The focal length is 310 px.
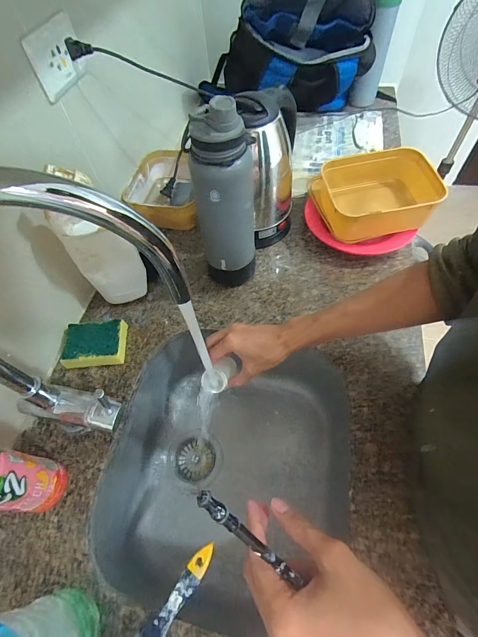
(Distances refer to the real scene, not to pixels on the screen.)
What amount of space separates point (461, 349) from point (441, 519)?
6.34 inches

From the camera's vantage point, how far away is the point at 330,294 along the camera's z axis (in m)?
0.581

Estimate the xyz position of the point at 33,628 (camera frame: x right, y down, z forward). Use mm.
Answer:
(-179, 270, 274)

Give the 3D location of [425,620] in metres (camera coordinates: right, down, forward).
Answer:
(0.203, 0.329, 0.343)

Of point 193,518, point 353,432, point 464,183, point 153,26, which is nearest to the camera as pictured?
point 353,432

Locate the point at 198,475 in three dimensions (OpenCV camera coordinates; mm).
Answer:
(-84, 327, 653)

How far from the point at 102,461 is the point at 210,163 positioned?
0.437 metres

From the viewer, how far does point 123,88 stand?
0.585 meters

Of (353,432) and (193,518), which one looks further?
(193,518)

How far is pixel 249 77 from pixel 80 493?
1115 millimetres

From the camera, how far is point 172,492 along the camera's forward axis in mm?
618

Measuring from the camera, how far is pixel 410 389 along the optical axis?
0.473m

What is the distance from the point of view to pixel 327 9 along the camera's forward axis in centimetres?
68.8

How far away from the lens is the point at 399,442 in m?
0.436

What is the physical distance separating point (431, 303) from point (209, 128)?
0.349 meters

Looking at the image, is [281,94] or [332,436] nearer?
[281,94]

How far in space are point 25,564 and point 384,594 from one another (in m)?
0.422

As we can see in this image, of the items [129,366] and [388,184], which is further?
[388,184]

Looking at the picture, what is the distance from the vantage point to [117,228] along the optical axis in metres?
0.216

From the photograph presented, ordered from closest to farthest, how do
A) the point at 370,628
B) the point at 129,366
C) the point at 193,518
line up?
the point at 370,628 < the point at 129,366 < the point at 193,518

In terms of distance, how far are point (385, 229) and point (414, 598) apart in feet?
1.755

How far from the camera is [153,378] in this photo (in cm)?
62.1

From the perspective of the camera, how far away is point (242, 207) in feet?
1.513
